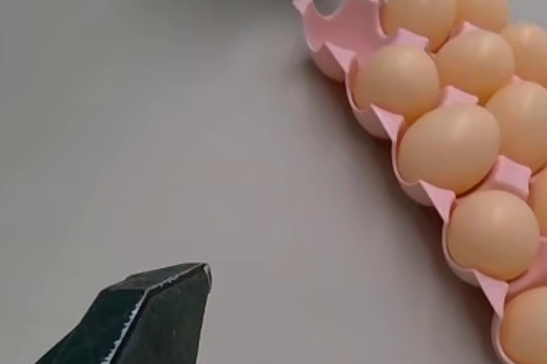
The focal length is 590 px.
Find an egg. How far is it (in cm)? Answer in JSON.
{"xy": [448, 151], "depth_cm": 24.8}
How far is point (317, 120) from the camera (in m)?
0.29
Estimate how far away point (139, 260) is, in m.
0.23
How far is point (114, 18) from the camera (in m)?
0.29
